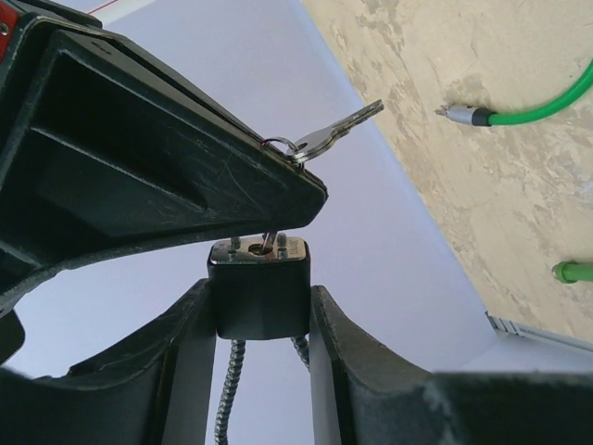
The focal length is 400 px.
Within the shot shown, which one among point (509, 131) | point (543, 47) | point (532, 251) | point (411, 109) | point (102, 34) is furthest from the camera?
point (411, 109)

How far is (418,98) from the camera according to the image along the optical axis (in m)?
0.587

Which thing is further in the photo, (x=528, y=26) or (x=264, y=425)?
(x=264, y=425)

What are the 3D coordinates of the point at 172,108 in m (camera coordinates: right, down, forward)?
(-0.032, -0.029, 0.101)

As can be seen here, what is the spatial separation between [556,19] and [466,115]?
144 millimetres

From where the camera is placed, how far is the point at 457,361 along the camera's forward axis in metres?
0.791

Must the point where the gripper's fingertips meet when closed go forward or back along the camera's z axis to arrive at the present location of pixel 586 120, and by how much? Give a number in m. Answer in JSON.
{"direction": "forward", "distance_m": 0.226}

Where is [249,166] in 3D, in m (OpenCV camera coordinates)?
(-0.013, -0.016, 0.113)

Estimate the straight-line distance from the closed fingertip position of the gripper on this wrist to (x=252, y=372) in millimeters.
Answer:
614

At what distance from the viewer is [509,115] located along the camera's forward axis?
0.443 metres

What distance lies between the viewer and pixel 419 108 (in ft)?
1.965

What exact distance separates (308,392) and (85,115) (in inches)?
27.91

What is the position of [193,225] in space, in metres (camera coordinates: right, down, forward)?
(-0.031, 0.001, 0.119)

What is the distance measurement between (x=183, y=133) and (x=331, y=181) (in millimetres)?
679

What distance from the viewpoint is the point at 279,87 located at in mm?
775

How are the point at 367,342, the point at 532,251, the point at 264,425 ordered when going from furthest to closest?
the point at 264,425 → the point at 532,251 → the point at 367,342

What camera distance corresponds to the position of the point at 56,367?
2.205 feet

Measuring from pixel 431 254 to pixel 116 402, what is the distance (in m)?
0.801

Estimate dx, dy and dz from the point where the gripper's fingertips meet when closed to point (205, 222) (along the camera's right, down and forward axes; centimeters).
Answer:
(-1.5, -2.6, -2.9)

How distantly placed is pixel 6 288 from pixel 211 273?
0.061 meters

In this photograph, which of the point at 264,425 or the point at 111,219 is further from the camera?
the point at 264,425

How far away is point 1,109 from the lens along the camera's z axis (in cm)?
8.9

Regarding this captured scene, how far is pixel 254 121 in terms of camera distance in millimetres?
763

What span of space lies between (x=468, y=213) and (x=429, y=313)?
24.7cm

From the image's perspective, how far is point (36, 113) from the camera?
0.094m

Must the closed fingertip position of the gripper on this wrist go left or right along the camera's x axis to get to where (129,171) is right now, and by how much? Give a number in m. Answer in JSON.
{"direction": "left", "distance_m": 0.034}

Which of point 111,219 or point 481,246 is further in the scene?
point 481,246
